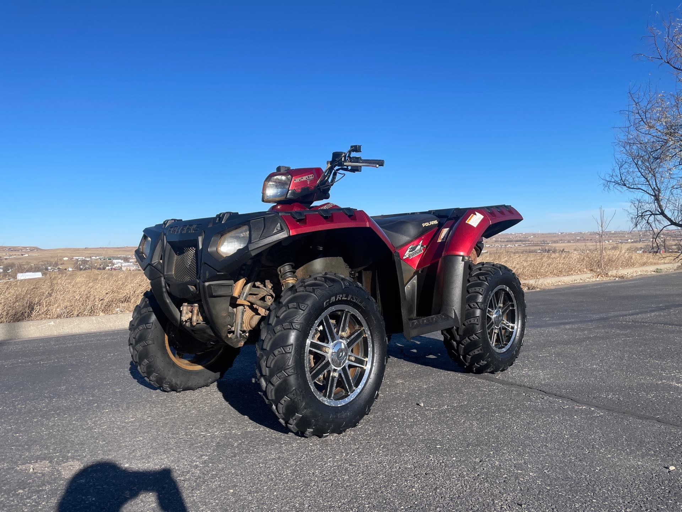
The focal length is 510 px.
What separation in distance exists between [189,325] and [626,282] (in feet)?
51.7

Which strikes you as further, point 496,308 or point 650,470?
point 496,308

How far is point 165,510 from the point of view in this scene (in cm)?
238

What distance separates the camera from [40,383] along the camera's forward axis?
482 centimetres

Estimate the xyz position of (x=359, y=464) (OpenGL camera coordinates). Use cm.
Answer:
(10, -117, -284)

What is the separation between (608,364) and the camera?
5023 millimetres

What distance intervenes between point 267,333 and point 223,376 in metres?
2.05

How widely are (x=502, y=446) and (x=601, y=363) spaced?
2.62m

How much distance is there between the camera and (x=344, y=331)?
3.56m

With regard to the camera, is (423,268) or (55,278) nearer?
(423,268)

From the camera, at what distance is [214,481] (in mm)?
2674

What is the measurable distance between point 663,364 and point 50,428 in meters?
5.40

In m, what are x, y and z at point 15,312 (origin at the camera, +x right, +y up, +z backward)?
(-5.71, -0.99, -8.90)

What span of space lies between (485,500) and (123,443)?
2.25 metres

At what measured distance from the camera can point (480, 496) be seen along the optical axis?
243cm

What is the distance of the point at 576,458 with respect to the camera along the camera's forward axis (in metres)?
2.82

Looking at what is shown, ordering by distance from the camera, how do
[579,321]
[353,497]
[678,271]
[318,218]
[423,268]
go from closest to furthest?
[353,497]
[318,218]
[423,268]
[579,321]
[678,271]

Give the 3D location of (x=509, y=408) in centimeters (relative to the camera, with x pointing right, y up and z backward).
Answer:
(124, -112, -372)

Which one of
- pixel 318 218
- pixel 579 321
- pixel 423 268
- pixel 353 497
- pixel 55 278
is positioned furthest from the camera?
pixel 55 278

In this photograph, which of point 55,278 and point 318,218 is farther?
point 55,278

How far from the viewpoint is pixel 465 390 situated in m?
4.23

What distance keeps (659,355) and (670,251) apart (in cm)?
2151

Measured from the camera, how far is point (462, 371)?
4.88m
